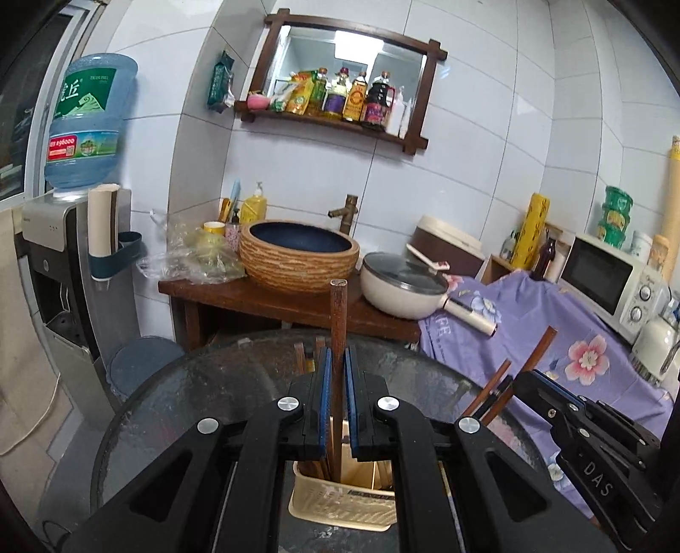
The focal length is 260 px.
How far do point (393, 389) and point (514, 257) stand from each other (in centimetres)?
91.6

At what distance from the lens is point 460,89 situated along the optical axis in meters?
0.81

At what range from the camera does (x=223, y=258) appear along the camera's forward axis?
28.42 inches

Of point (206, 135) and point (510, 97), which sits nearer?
point (206, 135)

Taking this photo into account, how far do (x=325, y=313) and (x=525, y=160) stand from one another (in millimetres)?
1201

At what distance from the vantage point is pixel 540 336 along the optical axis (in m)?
0.69

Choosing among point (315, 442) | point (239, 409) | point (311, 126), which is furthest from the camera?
point (311, 126)

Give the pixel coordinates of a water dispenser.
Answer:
(64,238)

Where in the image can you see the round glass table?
(191, 396)

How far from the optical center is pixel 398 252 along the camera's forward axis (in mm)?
1122

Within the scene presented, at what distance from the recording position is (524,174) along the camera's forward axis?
965mm

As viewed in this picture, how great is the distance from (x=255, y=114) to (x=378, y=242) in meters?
0.74

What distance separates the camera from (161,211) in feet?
2.00

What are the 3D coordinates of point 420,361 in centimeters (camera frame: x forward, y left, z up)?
(60.0, -19.9, -18.5)

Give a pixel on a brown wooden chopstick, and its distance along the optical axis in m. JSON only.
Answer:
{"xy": [339, 323], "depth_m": 0.122}

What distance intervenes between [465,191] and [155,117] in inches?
47.53

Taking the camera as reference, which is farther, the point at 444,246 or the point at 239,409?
the point at 444,246

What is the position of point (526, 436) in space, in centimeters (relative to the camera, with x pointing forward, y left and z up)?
(38.7, -40.6, -32.7)

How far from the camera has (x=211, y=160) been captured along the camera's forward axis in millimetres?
792

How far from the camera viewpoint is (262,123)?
87.1 centimetres

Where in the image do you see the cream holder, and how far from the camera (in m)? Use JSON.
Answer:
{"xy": [340, 506], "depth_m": 0.187}
